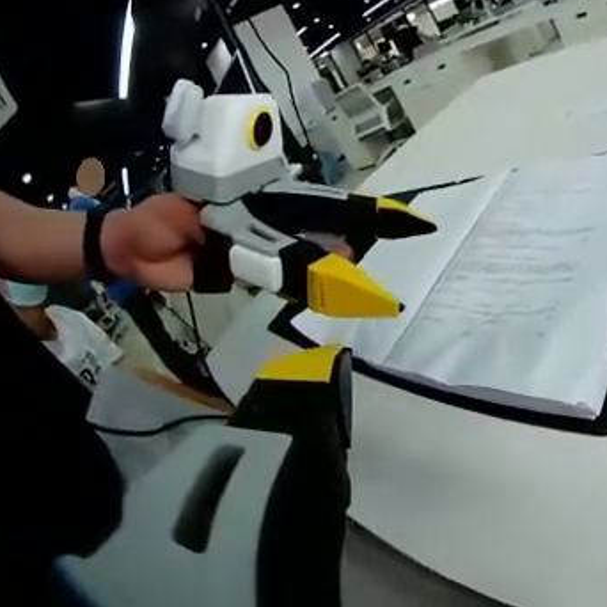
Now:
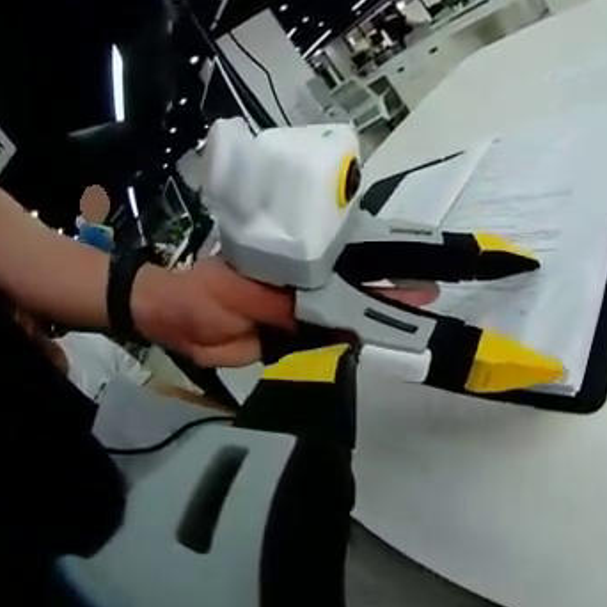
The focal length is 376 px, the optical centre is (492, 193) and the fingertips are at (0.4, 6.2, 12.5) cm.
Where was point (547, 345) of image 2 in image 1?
[566, 366]
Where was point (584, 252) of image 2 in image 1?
[605, 286]
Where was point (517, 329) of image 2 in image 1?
[535, 349]
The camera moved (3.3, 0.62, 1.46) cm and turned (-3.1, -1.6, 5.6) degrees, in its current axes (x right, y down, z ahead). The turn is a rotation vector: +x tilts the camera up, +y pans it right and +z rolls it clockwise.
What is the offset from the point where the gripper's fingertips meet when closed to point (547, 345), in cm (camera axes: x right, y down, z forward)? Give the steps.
Match in image 1: (566, 366)
Lens distortion: too large to triangulate
Depth by eye ≈ 20.0 cm
Right of the camera ≈ 3.1 cm
Down from the camera ≈ 8.6 cm
From the fingertips = (right, down, depth) - fingertips = (3.1, 8.6, 20.0) - (0.4, 6.2, 12.5) = (2.7, 2.4, 7.5) cm
Between the fingers? no
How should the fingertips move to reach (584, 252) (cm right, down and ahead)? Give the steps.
Match in image 1: (605, 286)
Lens distortion: too large to triangulate
Depth by eye ≈ 24.1 cm
Right of the camera ≈ 6.1 cm
Down from the camera ≈ 3.9 cm
From the fingertips = (right, down, depth) - fingertips = (6.1, 3.9, 24.1) - (0.4, 6.2, 12.5) = (5.7, -2.3, 11.6) cm
Between the fingers? no
